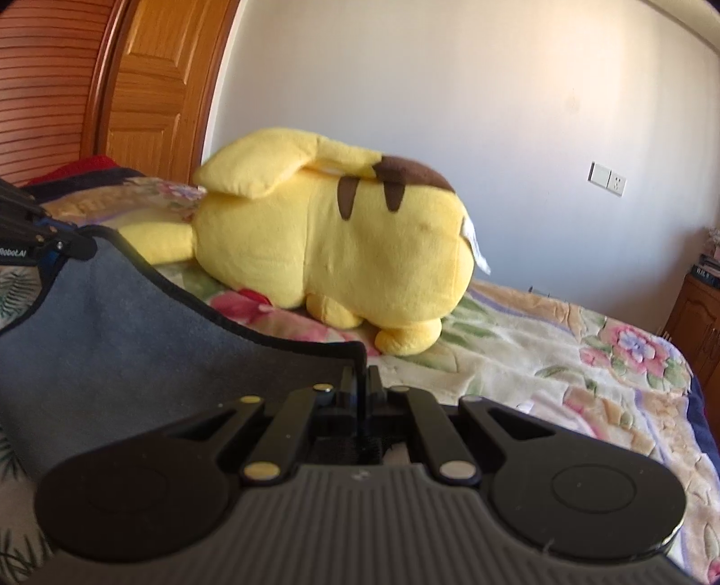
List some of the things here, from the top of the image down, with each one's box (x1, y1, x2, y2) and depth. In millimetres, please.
- wooden door: [99, 0, 238, 183], 1142 mm
- yellow plush toy: [120, 128, 489, 355], 373 mm
- white wall socket: [607, 171, 626, 196], 1003 mm
- floral blanket: [0, 178, 720, 582], 422 mm

